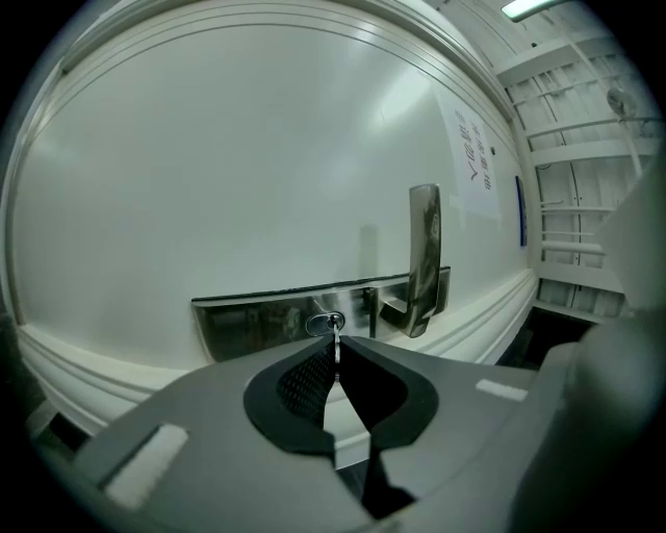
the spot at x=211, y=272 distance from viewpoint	0.115 m
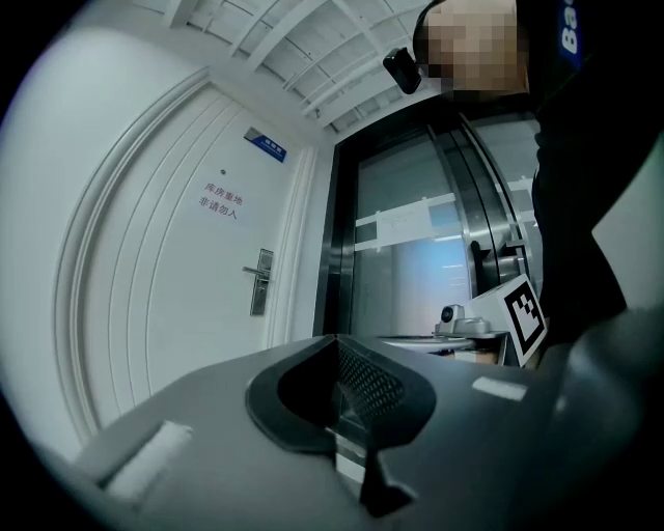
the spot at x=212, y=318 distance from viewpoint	0.525 m
